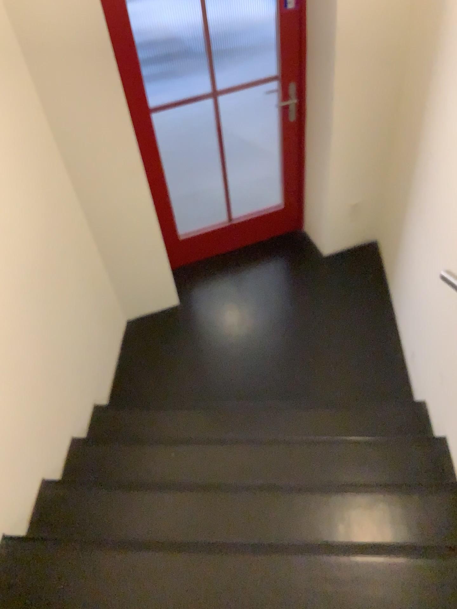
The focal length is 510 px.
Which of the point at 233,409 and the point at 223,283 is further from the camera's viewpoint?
the point at 223,283

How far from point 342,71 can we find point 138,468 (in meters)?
2.14

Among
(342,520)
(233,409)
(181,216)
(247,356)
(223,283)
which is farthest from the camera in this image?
(181,216)

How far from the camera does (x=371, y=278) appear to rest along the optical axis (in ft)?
10.9

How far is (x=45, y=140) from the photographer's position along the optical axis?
2205 millimetres

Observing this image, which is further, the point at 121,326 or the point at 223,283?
the point at 223,283

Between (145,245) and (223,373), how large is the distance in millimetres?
852

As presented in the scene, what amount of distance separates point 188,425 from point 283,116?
71.5 inches

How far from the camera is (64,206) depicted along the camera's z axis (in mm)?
2383

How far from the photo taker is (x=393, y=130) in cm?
289

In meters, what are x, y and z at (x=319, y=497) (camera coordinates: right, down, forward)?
(0.34, 0.74, 1.95)

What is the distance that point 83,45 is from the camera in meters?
2.08

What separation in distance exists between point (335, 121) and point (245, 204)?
120 cm

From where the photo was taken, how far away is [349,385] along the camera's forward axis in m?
2.74

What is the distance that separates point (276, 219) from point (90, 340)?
61.6 inches

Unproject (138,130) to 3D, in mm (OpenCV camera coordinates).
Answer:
(-448, -843, 2516)

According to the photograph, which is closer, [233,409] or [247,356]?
[233,409]

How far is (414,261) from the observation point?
249 cm

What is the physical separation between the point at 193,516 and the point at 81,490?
1.62 ft

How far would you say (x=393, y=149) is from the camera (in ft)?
9.65

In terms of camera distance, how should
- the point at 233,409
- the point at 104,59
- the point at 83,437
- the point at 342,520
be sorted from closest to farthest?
1. the point at 342,520
2. the point at 104,59
3. the point at 83,437
4. the point at 233,409

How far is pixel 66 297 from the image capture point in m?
2.38

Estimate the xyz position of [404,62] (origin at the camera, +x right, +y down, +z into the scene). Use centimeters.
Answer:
(89, -122, 261)
